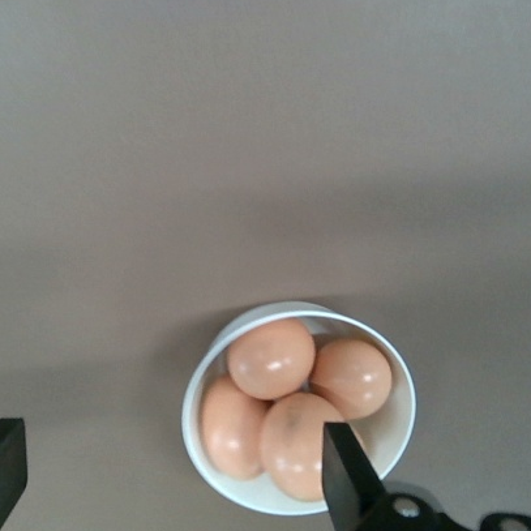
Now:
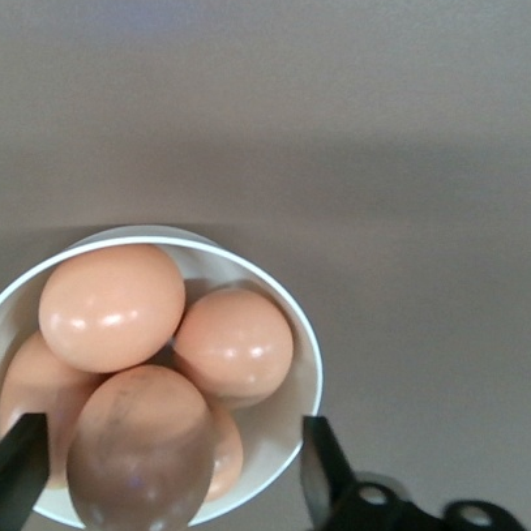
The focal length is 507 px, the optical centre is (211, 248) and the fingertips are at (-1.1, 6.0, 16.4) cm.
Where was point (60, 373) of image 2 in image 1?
[243, 404]
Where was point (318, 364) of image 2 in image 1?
[411, 384]
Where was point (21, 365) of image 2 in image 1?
[215, 402]
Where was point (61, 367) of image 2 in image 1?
[244, 399]
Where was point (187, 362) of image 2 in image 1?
[323, 388]
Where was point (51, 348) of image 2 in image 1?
[239, 387]
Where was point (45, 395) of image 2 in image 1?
[234, 419]
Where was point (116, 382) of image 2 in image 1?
[283, 404]
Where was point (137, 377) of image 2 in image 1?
[296, 399]
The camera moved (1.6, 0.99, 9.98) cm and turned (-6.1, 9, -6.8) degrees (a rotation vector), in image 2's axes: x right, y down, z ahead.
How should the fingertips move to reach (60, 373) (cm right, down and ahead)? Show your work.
Match in image 1: (243, 404)
Lens distortion: small
With the camera's turn undone = (243, 404) rotated by (6.1, -9, 6.8) degrees = (148, 345)
Disparity in x = 148 - 60 = 88 px
Pixels from centre = 148 - 211 = -63 px
Depth = (focal length * move right - pixels from centre * move ahead) / disparity = (507 * 1.6 - (-63) * 9.98) / 88 = (811.2 - (-628.74)) / 88 = 1439.94 / 88 = 16.4 cm
Right of the camera = (x - centre x) * depth / focal length = (60 - 211) * 16.4 / 507 = -4.9 cm
Down from the camera = (y - centre y) * depth / focal length = (373 - 248) * 16.4 / 507 = 4.0 cm
Offset = (right, down, depth) - fingertips = (-4.9, 4.0, 16.4) - (-1.1, 6.0, 16.4) = (-3.8, -2.0, 0.0) cm
Between the fingers? no
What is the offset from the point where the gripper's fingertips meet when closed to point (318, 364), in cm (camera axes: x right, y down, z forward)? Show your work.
Match in image 1: (411, 384)
Lens distortion: small, but there's too little parallax to triangulate reliably
Estimated depth ≈ 16.6 cm
Right of the camera = (x - centre x) * depth / focal length = (318 - 211) * 16.6 / 507 = 3.5 cm
Down from the camera = (y - centre y) * depth / focal length = (364 - 248) * 16.6 / 507 = 3.8 cm
Offset = (right, down, depth) - fingertips = (3.5, 3.8, 16.6) - (-1.1, 6.0, 16.4) = (4.6, -2.2, 0.2) cm
Between the fingers? no
